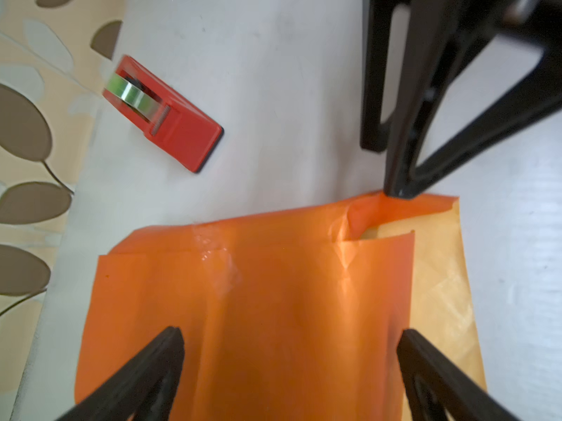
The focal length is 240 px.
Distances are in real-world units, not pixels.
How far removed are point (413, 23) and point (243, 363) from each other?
15.0 cm

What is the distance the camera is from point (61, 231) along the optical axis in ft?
1.476

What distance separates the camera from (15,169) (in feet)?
1.318

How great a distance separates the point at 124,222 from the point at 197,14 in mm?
317

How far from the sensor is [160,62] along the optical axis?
39.5 centimetres

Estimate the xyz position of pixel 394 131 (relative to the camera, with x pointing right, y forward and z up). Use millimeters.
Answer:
(44, 89, 29)

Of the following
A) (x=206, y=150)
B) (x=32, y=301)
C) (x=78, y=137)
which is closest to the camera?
(x=206, y=150)

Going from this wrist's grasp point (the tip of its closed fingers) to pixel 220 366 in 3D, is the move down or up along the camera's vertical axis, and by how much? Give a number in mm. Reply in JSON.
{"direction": "down", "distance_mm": 26}

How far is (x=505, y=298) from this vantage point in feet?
0.451

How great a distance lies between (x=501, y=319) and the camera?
0.137m

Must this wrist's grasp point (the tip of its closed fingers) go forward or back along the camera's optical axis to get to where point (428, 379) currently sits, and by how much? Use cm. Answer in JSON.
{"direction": "back", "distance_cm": 2.2}

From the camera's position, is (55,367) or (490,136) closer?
(490,136)

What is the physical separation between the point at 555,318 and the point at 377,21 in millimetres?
180

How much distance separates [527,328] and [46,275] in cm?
64.3

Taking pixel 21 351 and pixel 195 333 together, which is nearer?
pixel 195 333

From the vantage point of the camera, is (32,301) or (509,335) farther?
(32,301)

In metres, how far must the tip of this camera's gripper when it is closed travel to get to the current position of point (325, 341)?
0.017

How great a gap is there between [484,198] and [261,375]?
6.81 inches

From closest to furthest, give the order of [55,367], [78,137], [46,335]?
[55,367], [46,335], [78,137]

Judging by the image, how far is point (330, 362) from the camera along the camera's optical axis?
3.82 inches

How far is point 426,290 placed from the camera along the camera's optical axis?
0.515 ft

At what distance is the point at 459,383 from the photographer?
63 millimetres

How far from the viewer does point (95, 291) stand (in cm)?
18.8

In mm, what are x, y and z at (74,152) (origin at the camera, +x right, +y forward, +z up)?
(-393, 465, 104)

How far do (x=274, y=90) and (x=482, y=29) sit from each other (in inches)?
8.99

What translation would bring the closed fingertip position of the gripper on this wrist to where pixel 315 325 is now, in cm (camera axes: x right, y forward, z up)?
(1.2, 0.9, 0.3)

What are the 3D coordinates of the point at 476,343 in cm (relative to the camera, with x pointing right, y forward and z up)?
(12.2, 14.0, -7.8)
